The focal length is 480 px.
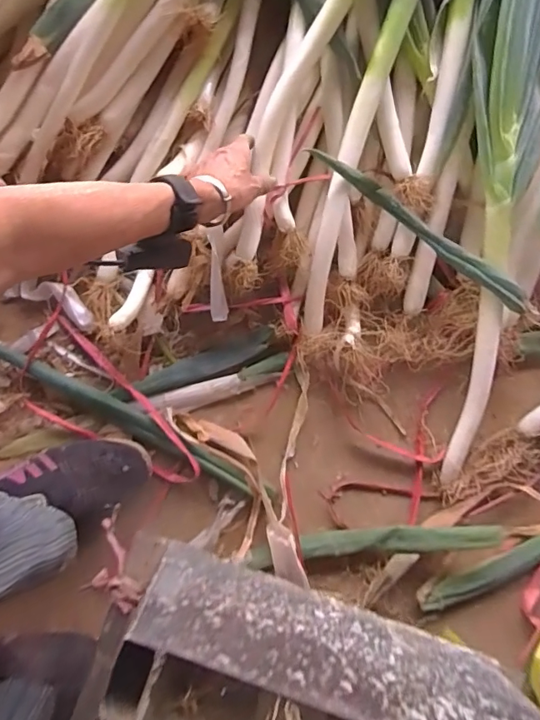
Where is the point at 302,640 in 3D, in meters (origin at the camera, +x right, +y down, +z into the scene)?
(0.019, 0.180, 0.346)

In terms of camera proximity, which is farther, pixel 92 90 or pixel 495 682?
pixel 92 90

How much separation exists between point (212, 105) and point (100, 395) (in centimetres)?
40.1

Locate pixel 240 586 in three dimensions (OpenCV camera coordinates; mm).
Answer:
(-27, 172, 402)

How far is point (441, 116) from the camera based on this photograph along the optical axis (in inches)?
21.17

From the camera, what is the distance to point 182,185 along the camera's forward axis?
0.398 m

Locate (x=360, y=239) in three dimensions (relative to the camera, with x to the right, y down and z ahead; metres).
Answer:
(0.112, -0.161, 0.602)

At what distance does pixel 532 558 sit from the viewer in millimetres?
635

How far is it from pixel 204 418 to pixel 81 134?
0.387m

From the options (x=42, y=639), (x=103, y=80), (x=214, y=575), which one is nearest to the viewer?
(x=214, y=575)

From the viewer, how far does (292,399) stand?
0.630 m

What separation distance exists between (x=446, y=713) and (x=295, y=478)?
0.329m

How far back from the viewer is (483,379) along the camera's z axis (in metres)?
0.595

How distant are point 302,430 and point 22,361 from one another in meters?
0.367

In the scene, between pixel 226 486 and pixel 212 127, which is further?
pixel 226 486

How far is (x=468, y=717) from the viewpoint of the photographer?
330 millimetres

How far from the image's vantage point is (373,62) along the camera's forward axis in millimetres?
510

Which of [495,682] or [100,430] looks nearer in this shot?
[495,682]

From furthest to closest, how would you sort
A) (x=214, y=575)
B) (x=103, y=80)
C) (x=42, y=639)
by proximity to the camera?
(x=42, y=639), (x=103, y=80), (x=214, y=575)

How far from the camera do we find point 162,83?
548mm

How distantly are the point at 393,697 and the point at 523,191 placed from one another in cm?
51.8

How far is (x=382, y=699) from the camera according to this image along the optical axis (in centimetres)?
30.9

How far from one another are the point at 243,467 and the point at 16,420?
29.9 centimetres
